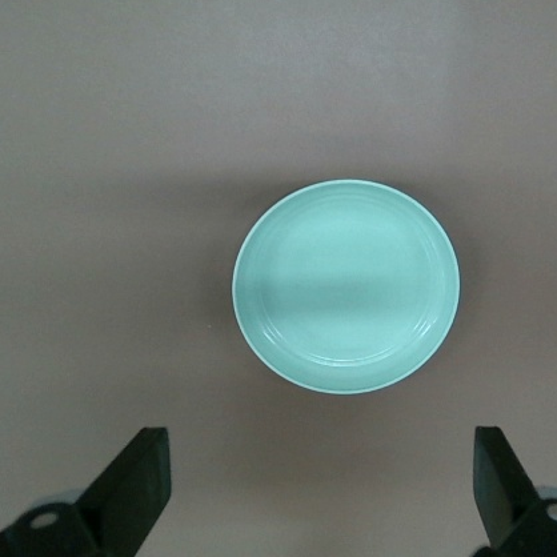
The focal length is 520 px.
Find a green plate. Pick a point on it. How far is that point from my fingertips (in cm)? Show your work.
Where the fingertips would meet: at (323, 438), depth: about 16.4 cm
Green plate: at (347, 269), depth: about 47.0 cm
Forward = object depth - fingertip depth = 47.0 - 16.4 = 30.6 cm
Right of the fingertips: about 0.2 cm
Down from the fingertips: about -3.8 cm
Total distance = sqrt(forward^2 + right^2 + down^2) = sqrt(30.6^2 + 0.2^2 + (-3.8)^2) = 30.8 cm
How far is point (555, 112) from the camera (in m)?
0.451
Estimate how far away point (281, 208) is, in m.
0.435
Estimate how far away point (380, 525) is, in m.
0.548
